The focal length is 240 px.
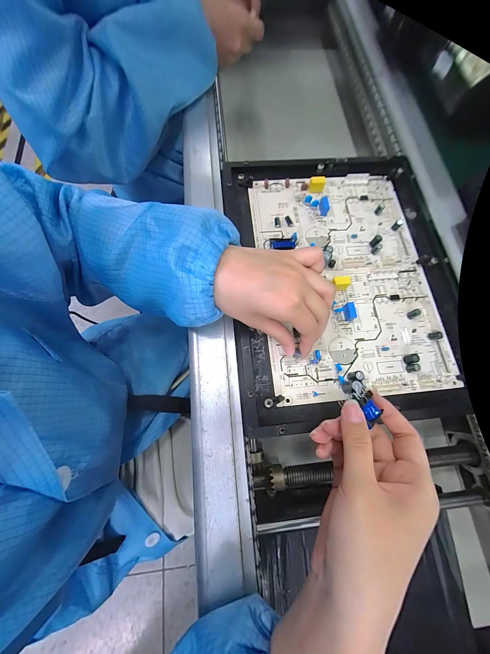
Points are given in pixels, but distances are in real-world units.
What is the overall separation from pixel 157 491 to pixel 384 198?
1.671 ft

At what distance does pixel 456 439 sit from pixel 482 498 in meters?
0.062

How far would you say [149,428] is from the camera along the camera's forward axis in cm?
34.4

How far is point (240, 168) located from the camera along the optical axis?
0.299 metres

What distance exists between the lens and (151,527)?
0.336 m

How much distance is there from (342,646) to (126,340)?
15.52 inches

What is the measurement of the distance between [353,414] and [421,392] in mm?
129

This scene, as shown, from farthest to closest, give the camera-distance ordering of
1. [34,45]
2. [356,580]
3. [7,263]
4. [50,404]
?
[34,45]
[50,404]
[7,263]
[356,580]

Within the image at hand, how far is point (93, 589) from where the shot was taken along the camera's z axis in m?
0.315

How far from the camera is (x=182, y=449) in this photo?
38.5cm

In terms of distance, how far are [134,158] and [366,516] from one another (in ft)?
1.555

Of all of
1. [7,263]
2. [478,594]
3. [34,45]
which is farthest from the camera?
[478,594]

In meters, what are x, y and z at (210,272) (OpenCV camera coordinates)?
(-0.027, -0.042, 0.185)

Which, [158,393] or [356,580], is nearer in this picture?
[356,580]

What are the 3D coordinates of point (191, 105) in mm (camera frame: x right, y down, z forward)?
(-70, -291, 312)

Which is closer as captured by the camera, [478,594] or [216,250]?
[216,250]

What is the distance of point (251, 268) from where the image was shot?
0.192 m

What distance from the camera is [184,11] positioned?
255 mm

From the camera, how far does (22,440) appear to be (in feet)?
0.503

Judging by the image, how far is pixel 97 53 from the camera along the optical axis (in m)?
0.263

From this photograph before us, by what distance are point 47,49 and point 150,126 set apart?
111 millimetres

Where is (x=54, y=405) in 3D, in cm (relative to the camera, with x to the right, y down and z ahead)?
(-15.7, 6.5, 19.6)

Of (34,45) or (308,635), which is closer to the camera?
(308,635)
